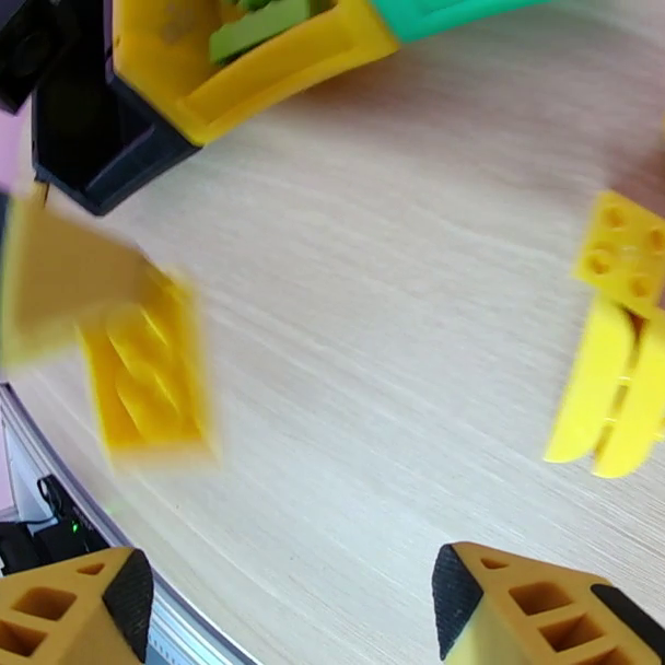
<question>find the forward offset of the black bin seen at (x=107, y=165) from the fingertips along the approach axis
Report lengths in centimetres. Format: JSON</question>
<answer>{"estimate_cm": 22.4}</answer>
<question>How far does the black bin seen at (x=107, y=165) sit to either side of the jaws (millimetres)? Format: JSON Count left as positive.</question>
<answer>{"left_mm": 115}</answer>
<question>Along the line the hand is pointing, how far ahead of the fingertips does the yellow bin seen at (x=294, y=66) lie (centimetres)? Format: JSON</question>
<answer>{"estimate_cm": 15.2}</answer>
